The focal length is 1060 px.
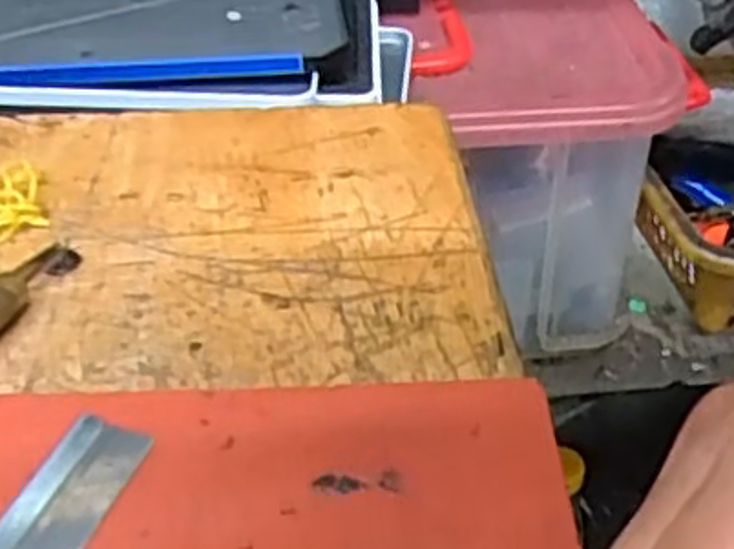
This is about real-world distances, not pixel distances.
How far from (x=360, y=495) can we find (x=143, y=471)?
0.046 meters

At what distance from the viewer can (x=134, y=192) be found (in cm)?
32.6

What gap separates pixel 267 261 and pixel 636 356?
0.986 ft

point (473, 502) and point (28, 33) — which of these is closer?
point (473, 502)

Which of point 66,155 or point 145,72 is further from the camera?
point 145,72

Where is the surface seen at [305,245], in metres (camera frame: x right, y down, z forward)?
(-0.017, -0.009, 0.305)

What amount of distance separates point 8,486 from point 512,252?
0.982ft

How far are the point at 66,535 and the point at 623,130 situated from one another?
290mm

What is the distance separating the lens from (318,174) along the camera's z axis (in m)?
0.332

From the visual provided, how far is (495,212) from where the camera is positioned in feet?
1.601

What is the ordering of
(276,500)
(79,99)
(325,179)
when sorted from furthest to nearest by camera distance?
(79,99) → (325,179) → (276,500)

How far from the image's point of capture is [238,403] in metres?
0.249

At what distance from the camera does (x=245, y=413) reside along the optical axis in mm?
246

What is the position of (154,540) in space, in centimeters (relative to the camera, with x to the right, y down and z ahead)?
(-4.1, 5.2, 21.9)

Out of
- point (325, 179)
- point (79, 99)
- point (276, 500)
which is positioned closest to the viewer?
point (276, 500)

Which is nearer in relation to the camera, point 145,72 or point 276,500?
point 276,500

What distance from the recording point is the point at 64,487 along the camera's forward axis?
0.227 meters

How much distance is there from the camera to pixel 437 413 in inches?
9.67

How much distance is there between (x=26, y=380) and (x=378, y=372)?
84 mm

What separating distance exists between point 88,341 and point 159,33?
18.3 cm

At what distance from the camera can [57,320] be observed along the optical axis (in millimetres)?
279

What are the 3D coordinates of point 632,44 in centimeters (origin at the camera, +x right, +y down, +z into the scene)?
(12.2, -10.6, 47.5)

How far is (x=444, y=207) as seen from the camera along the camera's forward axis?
319 mm
